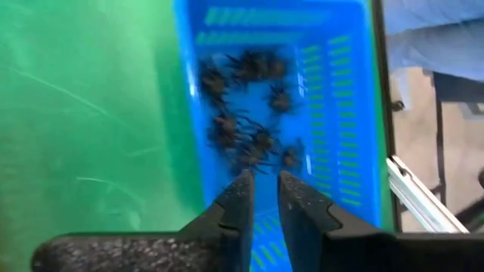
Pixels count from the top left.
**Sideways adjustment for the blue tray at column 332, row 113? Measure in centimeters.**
5.2 right

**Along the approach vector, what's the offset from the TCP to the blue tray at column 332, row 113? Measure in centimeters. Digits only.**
7.3

